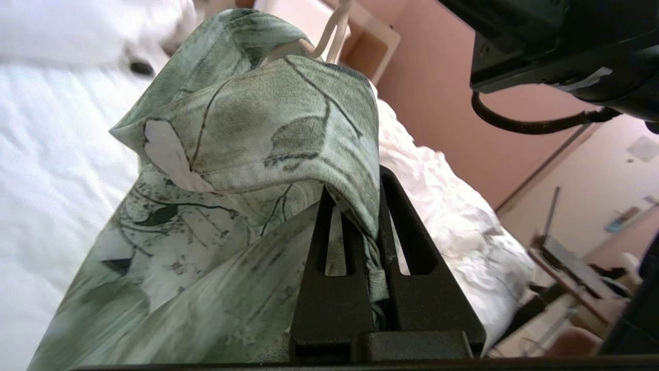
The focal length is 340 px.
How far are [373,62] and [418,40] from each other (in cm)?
42.9

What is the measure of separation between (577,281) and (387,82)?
207.2 centimetres

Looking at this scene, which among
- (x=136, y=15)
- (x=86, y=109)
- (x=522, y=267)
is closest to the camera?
(x=86, y=109)

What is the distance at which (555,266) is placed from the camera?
3.599 ft

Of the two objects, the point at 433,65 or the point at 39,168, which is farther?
the point at 433,65

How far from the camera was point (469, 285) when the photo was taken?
41.70 inches

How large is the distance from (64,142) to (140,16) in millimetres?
452

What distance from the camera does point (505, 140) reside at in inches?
100.66

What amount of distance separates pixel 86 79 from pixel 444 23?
2.518 metres

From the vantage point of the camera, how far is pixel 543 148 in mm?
2486

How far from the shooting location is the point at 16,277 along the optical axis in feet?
1.266

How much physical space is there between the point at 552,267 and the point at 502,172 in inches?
68.14

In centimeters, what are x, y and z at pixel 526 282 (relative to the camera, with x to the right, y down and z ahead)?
(83.6, 38.2, 139.5)

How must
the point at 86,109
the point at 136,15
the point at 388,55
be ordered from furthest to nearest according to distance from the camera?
the point at 388,55, the point at 136,15, the point at 86,109

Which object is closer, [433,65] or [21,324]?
[21,324]

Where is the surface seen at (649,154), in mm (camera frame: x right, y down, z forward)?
(3004, -347, 3079)

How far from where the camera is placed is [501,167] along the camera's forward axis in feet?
8.591

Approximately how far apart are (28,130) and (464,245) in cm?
119.1

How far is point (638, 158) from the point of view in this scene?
3.119 metres

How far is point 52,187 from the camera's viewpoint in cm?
49.5

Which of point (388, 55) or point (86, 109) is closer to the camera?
point (86, 109)

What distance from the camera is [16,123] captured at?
554 mm

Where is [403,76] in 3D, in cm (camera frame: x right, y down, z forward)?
(60.4, -94.2, 270.1)
